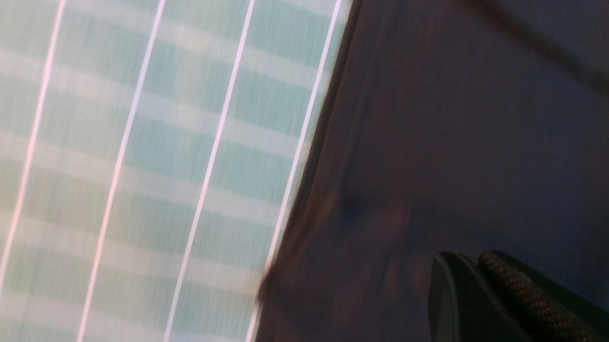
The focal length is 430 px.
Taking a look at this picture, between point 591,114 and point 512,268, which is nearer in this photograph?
point 512,268

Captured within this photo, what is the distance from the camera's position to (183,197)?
24.6 centimetres

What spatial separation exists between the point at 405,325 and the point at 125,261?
17.1cm

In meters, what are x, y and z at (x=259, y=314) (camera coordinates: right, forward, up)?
(-0.028, 0.257, -0.083)

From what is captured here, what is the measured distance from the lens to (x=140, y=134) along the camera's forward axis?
0.789 ft

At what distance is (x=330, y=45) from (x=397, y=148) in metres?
0.073

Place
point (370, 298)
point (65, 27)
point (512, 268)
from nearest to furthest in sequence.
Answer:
point (512, 268)
point (65, 27)
point (370, 298)

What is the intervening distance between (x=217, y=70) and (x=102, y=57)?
0.201ft

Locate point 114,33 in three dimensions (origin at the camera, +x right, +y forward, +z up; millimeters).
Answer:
(-104, 235, 78)

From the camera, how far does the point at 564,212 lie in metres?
0.272

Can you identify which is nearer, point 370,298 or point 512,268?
point 512,268

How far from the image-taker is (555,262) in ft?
0.906

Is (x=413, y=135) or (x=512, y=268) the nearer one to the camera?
(x=512, y=268)

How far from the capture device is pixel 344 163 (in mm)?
255

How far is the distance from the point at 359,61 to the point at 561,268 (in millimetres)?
185

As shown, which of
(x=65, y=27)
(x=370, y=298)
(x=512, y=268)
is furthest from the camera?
(x=370, y=298)

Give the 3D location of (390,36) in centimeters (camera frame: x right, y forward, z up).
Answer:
(4.9, 25.1, 8.2)

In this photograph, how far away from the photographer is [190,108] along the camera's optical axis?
24.3 cm

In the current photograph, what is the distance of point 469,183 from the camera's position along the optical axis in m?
0.263

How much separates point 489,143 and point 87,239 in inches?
9.45

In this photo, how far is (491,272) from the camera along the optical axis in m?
0.104

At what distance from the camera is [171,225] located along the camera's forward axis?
247 millimetres

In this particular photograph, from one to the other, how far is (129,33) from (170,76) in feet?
0.101
